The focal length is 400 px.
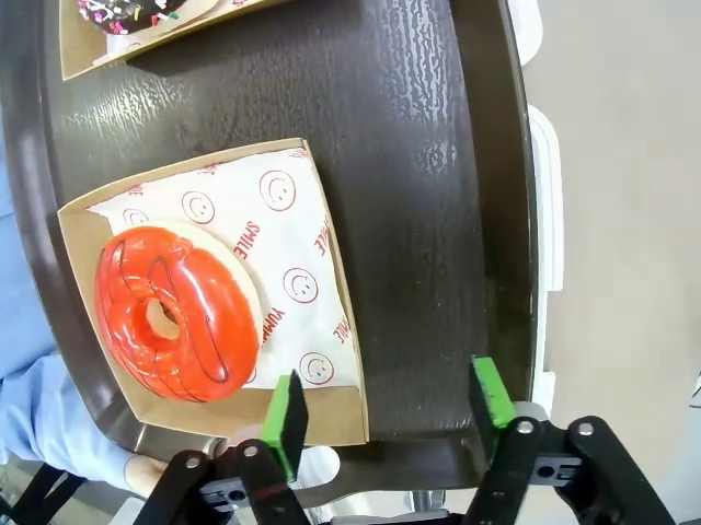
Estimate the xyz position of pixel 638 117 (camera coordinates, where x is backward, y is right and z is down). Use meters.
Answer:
(-0.298, 0.285, -0.149)

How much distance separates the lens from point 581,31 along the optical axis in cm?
28.3

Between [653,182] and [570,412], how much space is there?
11.44 inches

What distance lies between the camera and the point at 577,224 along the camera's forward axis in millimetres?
348

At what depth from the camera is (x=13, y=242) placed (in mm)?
342

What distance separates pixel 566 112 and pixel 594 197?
88 mm

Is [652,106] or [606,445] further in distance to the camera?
[652,106]

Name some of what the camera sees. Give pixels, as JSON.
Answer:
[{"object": "shallow brown cardboard tray", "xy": [330, 420]}, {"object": "red donut", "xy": [176, 312]}]

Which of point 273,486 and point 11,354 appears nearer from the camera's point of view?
point 273,486

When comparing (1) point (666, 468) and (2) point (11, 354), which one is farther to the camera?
(1) point (666, 468)

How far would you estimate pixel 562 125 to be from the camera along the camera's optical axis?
0.320 m

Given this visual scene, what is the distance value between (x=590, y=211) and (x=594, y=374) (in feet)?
0.648

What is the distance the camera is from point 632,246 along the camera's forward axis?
1.123ft

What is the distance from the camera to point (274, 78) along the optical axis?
0.623ft

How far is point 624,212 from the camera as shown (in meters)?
0.333

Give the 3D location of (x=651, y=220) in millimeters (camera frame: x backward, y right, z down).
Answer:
(-329, 315, -50)

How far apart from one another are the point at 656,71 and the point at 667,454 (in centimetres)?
53.8

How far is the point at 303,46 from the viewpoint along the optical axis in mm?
181
